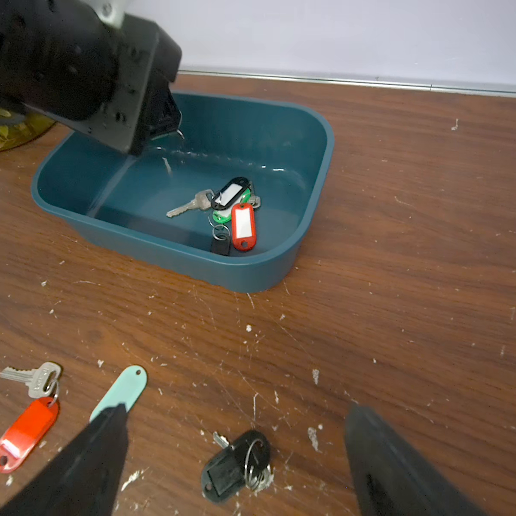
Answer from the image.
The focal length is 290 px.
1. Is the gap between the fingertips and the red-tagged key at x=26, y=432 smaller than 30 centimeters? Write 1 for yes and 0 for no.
1
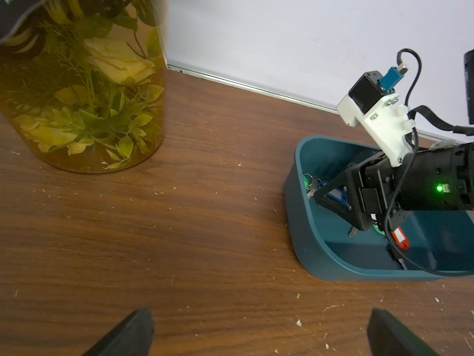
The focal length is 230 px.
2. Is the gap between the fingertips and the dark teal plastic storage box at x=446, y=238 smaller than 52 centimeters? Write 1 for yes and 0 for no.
1
